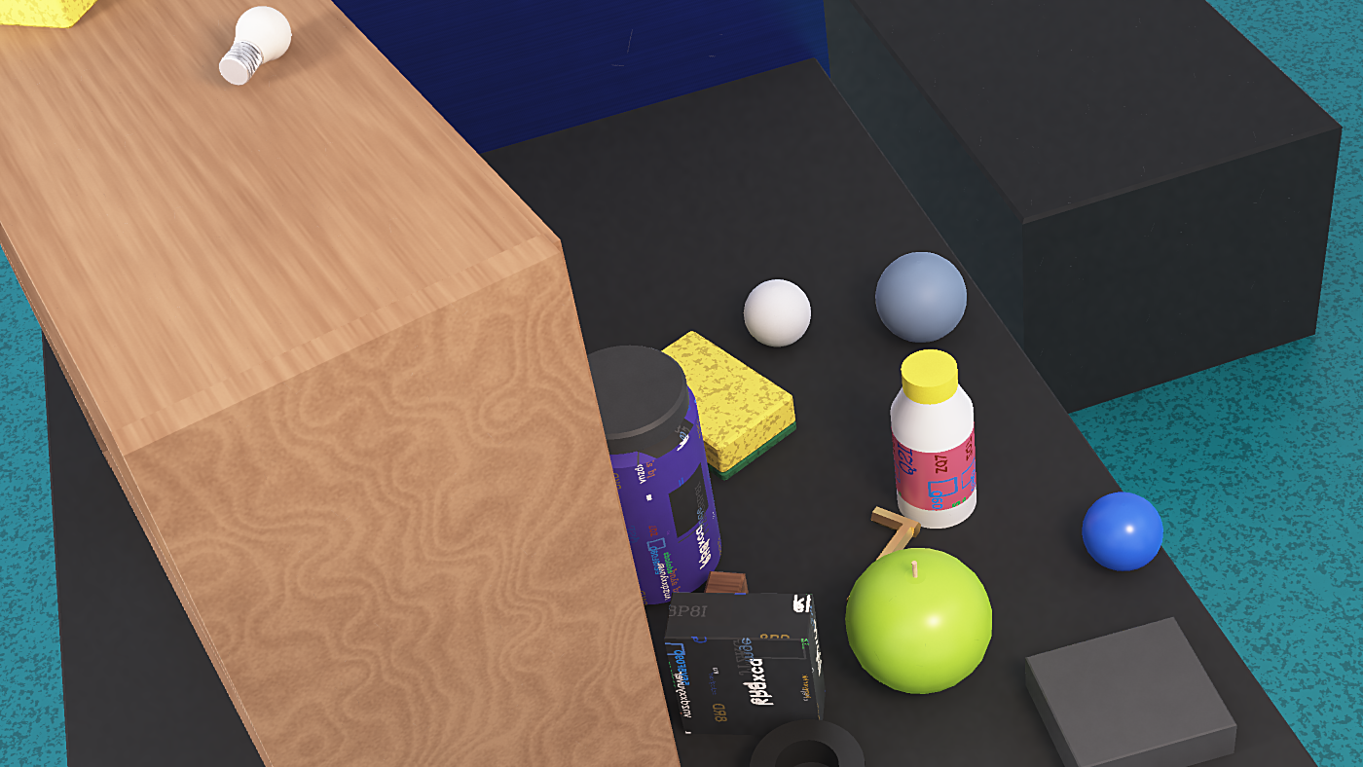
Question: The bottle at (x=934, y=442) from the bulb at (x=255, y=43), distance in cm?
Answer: 42.7 centimetres.

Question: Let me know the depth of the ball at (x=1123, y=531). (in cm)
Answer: 97.0 centimetres.

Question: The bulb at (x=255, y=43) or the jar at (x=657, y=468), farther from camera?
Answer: The jar.

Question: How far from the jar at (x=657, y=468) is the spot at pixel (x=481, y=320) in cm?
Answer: 31.0 centimetres.

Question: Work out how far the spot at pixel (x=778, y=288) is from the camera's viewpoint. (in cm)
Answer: 114.8 centimetres.

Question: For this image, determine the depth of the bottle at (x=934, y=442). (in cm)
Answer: 99.3 centimetres.

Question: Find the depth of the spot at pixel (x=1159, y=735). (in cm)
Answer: 88.9 centimetres.

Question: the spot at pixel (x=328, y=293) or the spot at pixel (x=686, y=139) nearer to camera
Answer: The spot at pixel (x=328, y=293).

